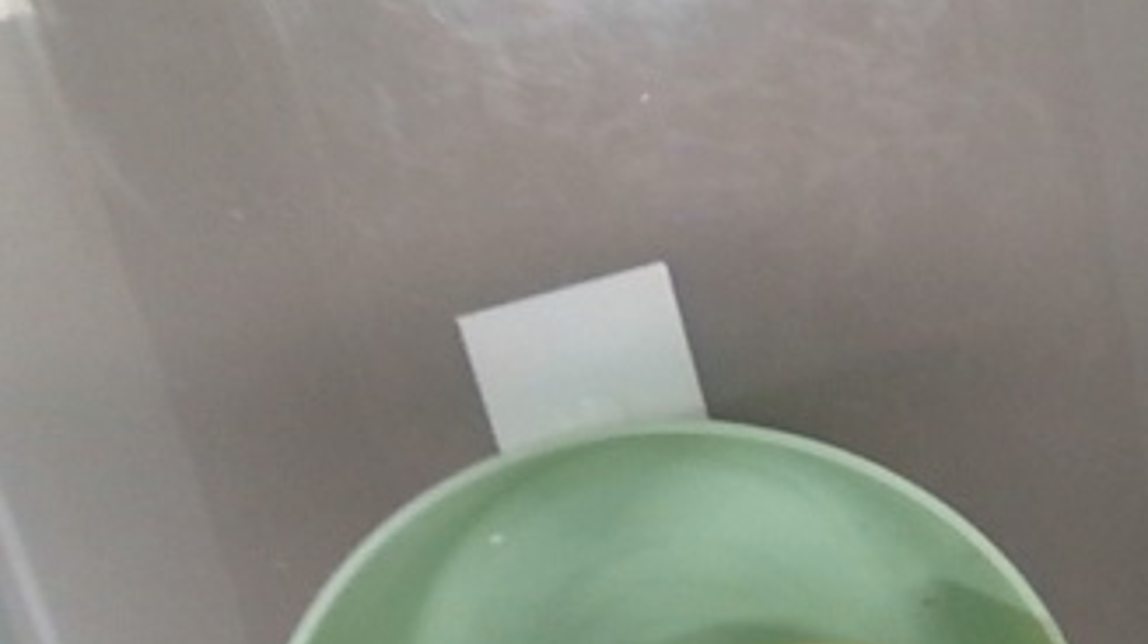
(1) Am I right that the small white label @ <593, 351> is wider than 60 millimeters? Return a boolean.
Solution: False
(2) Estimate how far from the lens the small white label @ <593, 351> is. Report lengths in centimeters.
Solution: The estimated depth of the small white label @ <593, 351> from the camera is 22 centimeters.
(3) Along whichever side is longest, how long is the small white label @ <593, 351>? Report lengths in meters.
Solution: Lengthwise, the small white label @ <593, 351> comes in at around 0.03 meters.
